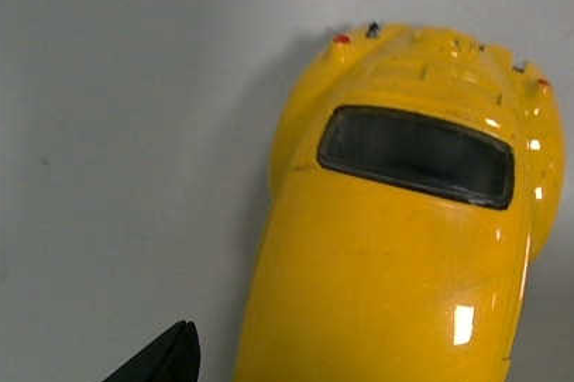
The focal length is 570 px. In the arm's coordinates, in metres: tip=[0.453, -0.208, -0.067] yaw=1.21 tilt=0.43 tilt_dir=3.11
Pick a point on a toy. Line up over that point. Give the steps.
Toy: at (402, 298)
Where the gripper would land: (415, 325)
Error right in the image: about -0.002 m
Error up in the image: about 0.013 m
Image right, in the arm's axes = (cos(yaw), sin(yaw)) = (cos(1.21), sin(1.21)) = (0.353, 0.936)
Image up, in the arm's axes = (-sin(yaw), cos(yaw)) = (-0.936, 0.353)
Move = error right * image right + error up * image up = -0.002 * (0.353, 0.936) + 0.013 * (-0.936, 0.353) = (-0.013, 0.003) m
New position = tip + move = (0.453, -0.208) + (-0.013, 0.003) = (0.440, -0.205) m
Distance to move = sqrt((-0.013)^2 + 0.003^2) = 0.013 m
Lined up before the move (within 0.02 m)? 0.013 < 0.02, so yes
